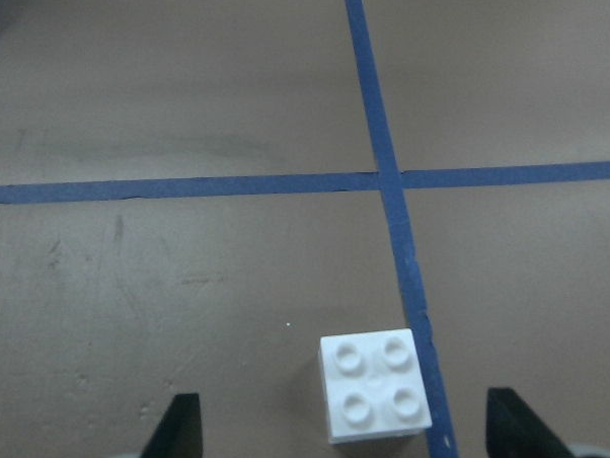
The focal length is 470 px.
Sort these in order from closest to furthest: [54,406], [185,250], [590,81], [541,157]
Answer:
[54,406]
[185,250]
[541,157]
[590,81]

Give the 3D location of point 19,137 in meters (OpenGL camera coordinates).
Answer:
(-0.135, 0.043, -0.223)

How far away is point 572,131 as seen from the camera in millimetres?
232

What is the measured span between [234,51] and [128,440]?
194mm

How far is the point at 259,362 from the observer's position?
0.174 m

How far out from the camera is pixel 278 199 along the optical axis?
0.209 m

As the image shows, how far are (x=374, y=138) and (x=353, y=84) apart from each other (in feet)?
0.121

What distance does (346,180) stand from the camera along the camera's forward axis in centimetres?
21.5

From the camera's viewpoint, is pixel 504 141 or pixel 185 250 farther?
pixel 504 141

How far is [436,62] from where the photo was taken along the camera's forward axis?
10.01 inches

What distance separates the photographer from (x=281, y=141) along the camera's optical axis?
0.225 metres

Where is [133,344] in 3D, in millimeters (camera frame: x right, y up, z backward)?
(-64, -43, -176)

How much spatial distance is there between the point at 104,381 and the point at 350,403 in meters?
0.089

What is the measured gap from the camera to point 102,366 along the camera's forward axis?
17.2cm

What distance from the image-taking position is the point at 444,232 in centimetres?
20.2

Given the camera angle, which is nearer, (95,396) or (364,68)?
(95,396)

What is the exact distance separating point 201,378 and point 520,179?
0.165 metres

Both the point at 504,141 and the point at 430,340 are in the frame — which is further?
the point at 504,141

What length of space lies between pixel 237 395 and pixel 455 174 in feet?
0.447

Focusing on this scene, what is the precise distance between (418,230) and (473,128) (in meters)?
0.068

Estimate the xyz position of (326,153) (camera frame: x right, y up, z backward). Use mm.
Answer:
(10, 36, -222)

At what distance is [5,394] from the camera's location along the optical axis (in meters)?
0.166

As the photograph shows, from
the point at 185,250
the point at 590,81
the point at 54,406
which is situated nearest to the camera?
the point at 54,406
